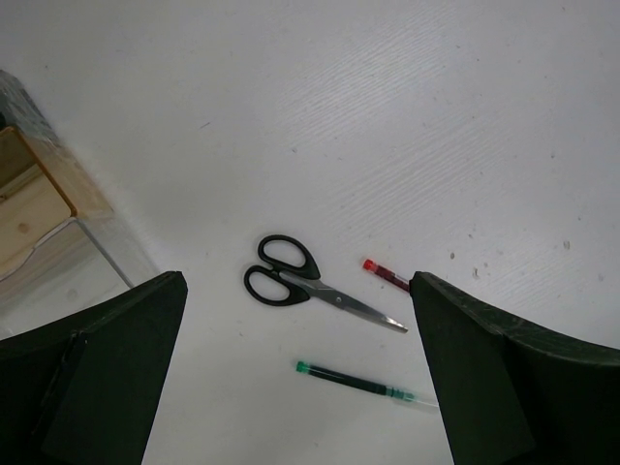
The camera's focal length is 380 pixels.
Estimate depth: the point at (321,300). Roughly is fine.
0.35 metres
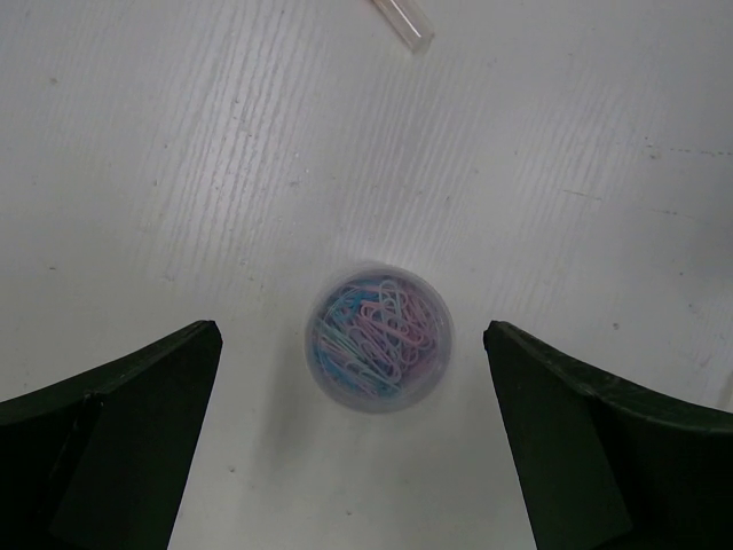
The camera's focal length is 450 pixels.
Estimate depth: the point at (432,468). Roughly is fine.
0.23 metres
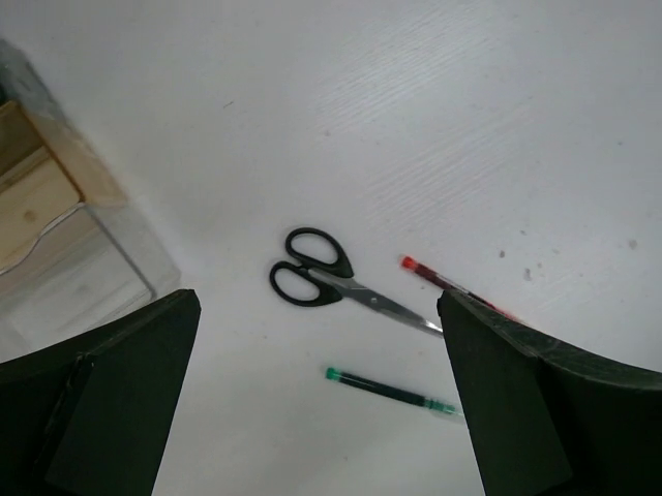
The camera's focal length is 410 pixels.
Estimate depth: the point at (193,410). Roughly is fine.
0.35 metres
